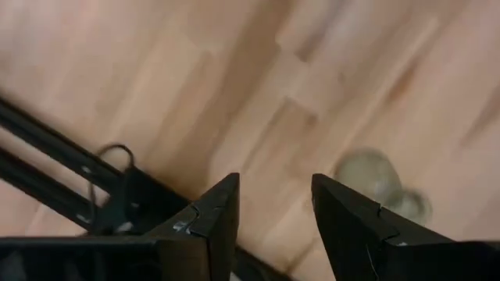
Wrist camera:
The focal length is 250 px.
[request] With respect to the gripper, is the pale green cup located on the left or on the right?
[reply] Looks like right.
